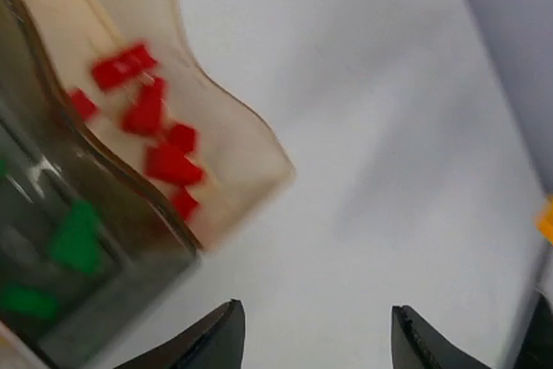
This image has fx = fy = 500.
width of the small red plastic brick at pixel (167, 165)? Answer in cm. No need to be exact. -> Approx. 2 centimeters.
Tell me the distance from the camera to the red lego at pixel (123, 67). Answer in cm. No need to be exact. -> Approx. 27 centimeters.
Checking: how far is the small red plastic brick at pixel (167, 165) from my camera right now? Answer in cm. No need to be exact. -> Approx. 28 centimeters.
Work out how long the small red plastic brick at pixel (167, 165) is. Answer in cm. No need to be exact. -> Approx. 3 centimeters.
